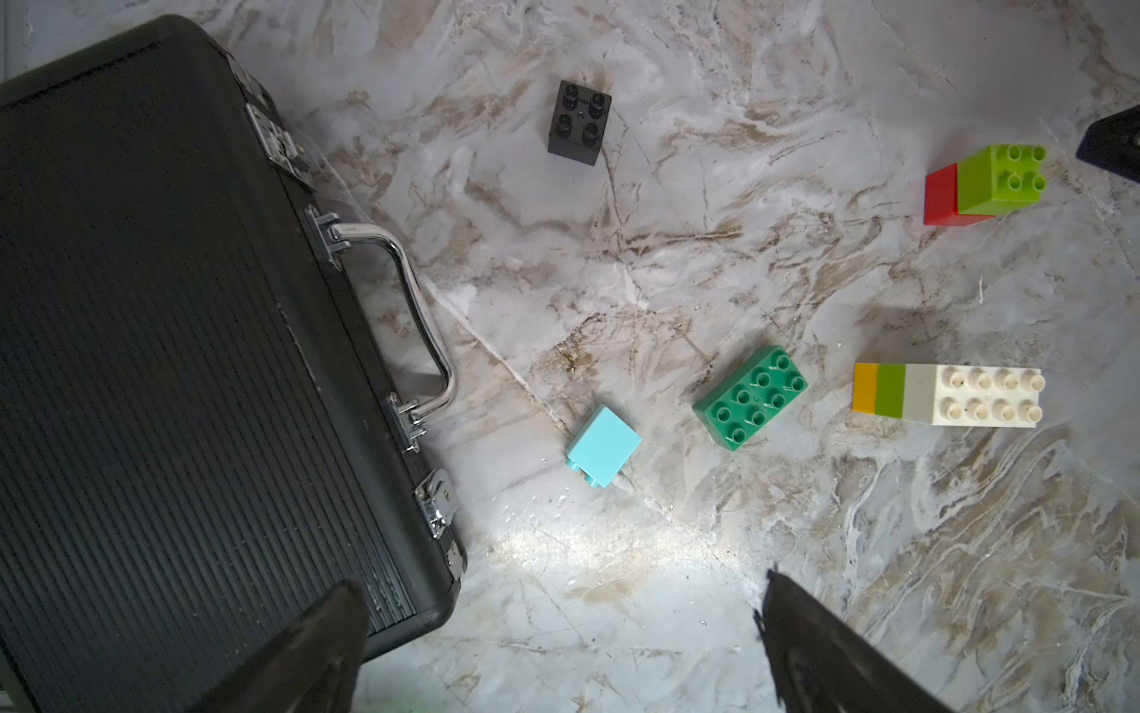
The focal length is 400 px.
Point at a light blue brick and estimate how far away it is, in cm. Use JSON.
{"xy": [607, 441], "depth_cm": 25.1}
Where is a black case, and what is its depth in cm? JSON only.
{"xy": [215, 479], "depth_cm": 18.9}
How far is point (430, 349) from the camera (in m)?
0.250
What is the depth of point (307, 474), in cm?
19.1
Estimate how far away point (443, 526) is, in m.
0.221
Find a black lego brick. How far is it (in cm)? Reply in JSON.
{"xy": [579, 117], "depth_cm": 23.8}
